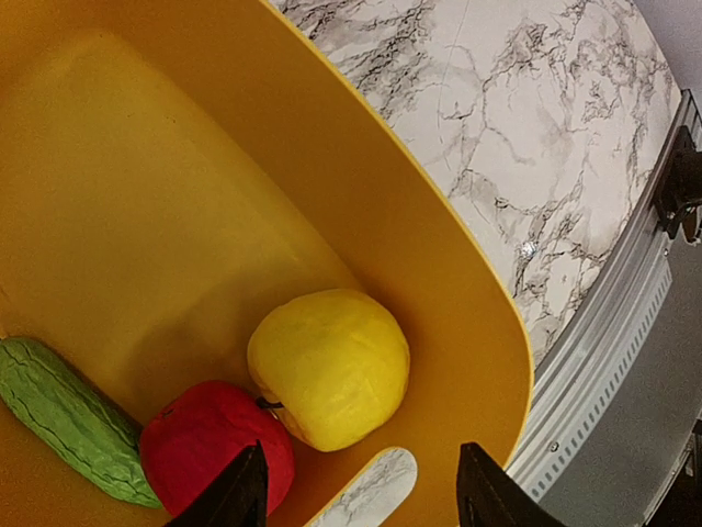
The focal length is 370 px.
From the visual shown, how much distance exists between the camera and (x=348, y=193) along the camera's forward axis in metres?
0.137

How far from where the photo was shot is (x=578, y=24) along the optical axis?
29.1 cm

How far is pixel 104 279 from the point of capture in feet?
0.548

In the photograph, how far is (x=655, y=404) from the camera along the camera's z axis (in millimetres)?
371

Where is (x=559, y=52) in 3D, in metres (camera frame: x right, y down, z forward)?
(0.195, -0.210, 0.278)

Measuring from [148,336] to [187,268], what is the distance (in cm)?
4.4

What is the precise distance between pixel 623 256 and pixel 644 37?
357 mm

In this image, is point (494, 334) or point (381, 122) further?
point (494, 334)

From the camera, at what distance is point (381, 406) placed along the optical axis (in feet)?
0.483

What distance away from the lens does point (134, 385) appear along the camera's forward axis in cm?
17.4

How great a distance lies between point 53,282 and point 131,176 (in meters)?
0.074

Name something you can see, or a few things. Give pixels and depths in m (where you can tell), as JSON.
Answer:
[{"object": "green cucumber", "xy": [72, 423], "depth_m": 0.132}, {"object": "red apple", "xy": [214, 461], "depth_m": 0.129}, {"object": "slot handle", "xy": [362, 488]}, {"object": "yellow lemon", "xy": [328, 368], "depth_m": 0.139}]

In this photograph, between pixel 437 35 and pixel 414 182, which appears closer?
pixel 414 182

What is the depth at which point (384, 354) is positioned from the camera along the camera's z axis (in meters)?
0.150

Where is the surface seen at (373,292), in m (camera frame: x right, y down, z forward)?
(0.008, 0.011, 0.194)

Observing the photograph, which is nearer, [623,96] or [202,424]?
[202,424]

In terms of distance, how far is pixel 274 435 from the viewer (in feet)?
0.494

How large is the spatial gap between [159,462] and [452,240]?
0.479 ft
